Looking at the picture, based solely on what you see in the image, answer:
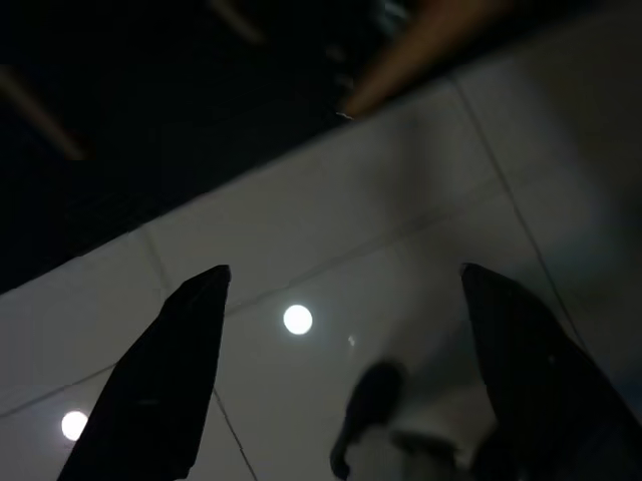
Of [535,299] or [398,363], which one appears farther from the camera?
[398,363]

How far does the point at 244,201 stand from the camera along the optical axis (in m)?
0.657

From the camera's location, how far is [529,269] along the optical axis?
654 mm

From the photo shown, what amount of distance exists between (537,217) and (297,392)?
0.481 metres

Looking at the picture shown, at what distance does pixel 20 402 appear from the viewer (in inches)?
25.70

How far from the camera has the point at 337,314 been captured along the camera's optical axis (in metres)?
0.650

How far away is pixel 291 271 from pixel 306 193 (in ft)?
0.418

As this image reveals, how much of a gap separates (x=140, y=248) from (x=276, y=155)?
0.877ft

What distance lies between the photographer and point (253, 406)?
646 mm

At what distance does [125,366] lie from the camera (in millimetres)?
76

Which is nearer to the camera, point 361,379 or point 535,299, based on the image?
point 535,299

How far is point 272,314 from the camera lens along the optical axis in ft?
2.152

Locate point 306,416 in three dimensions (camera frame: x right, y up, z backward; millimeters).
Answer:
(-30, -280, -639)

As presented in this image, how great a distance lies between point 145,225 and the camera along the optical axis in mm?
665

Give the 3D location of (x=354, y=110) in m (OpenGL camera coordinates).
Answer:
(0.047, 0.208, -0.658)

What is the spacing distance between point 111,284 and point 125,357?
0.660m

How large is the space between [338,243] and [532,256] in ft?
1.033

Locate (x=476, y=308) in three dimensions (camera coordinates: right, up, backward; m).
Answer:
(0.038, -0.017, -0.102)

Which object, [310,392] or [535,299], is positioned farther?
[310,392]

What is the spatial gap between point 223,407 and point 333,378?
18.2 cm

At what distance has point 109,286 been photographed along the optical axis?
0.662 m
